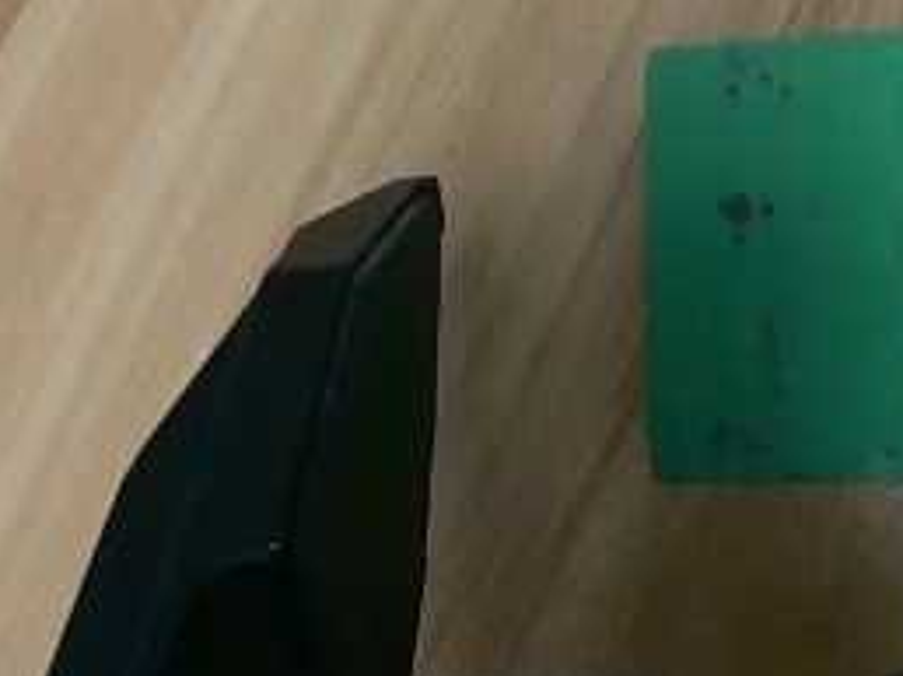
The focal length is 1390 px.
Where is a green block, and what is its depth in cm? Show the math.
Position in the image: (876, 208)
Endpoints: (873, 37), (885, 478)
Span in the image = sqrt((885 - 873)^2 + (478 - 37)^2) = 441 px
Actual span: about 4.0 cm
Distance = focal length * actual span / span in the image = 1390 * 4.0 / 441 = 12.6 cm
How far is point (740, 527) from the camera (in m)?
0.160
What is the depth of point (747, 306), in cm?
12.6
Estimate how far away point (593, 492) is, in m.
0.164
